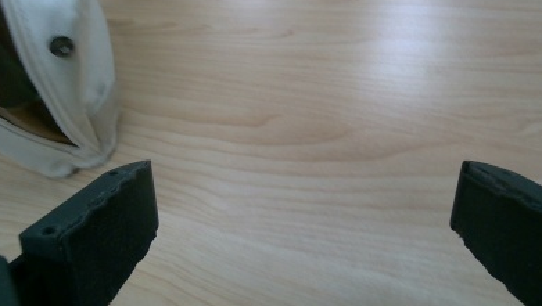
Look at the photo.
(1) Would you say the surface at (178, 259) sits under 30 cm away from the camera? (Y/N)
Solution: Y
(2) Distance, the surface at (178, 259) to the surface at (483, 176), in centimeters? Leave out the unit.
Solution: 14
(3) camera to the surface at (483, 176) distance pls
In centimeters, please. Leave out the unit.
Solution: 7
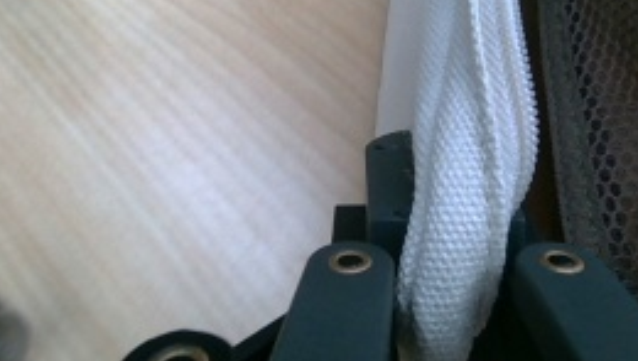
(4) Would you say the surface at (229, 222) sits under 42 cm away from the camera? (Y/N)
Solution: Y
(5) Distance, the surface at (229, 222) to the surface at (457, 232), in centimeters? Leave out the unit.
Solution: 11
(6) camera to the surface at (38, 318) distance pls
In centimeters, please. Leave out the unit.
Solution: 15
